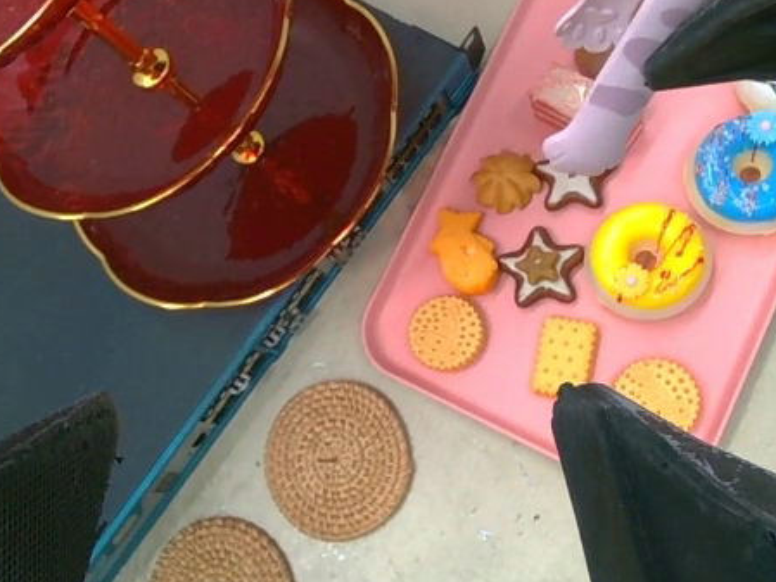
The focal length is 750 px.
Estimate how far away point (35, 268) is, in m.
0.543
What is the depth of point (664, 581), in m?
0.097
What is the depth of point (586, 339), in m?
0.433
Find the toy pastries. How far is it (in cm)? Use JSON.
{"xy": [540, 266], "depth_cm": 44.6}
